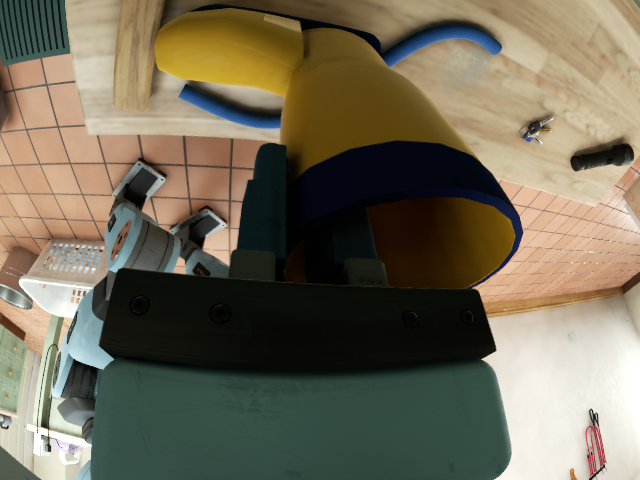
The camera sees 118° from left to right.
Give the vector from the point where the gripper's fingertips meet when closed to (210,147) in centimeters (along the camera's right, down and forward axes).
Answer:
(-33.1, -26.4, 77.3)

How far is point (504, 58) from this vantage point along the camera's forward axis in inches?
11.61

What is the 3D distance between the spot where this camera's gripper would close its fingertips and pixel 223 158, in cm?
89.9

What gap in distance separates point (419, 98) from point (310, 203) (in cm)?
8.1

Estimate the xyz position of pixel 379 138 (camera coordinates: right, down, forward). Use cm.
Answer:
(2.0, -3.3, 9.8)

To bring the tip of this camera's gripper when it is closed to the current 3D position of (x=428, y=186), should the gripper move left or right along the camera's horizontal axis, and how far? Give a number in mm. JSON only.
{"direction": "right", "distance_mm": 40}

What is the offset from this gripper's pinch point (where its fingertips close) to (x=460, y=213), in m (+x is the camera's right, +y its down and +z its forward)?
(0.083, 0.010, 0.022)

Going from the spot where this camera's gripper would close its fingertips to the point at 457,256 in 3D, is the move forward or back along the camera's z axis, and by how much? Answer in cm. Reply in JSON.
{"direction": "forward", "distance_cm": 1.8}

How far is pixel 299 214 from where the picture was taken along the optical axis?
0.09 m

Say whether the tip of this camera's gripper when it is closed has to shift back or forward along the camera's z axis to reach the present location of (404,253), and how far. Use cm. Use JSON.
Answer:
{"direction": "forward", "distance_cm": 3.3}

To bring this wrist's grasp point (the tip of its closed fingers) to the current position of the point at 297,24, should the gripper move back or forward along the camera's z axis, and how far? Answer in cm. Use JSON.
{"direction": "forward", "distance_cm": 8.2}

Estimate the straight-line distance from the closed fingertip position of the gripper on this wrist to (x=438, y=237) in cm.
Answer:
8.3

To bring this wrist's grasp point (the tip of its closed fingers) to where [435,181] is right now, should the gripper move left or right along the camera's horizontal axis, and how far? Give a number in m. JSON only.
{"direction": "right", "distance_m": 0.043}

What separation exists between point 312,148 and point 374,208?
0.271ft

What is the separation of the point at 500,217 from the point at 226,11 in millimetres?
243

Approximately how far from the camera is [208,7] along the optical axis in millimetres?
198

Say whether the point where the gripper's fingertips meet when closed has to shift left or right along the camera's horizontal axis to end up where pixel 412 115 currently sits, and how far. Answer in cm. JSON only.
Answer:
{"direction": "right", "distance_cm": 4.5}

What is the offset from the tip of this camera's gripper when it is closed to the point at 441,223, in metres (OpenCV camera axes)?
(0.076, 0.015, 0.031)

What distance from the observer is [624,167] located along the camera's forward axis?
45.7cm

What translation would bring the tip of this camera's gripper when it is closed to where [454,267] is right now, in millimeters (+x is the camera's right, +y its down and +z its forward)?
(78, 38, 18)
